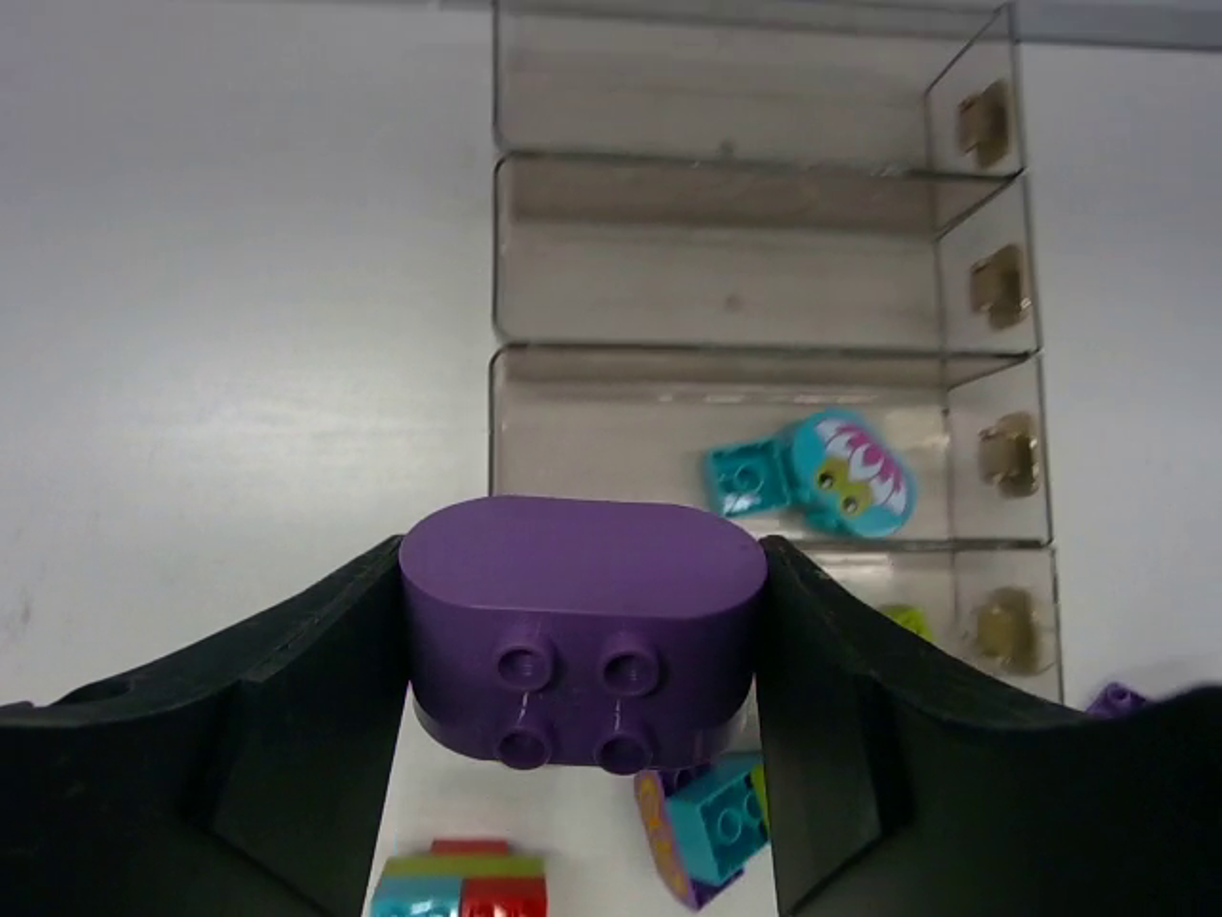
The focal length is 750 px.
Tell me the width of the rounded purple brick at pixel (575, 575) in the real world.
2.1 in
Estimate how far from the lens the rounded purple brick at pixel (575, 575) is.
4.5 in
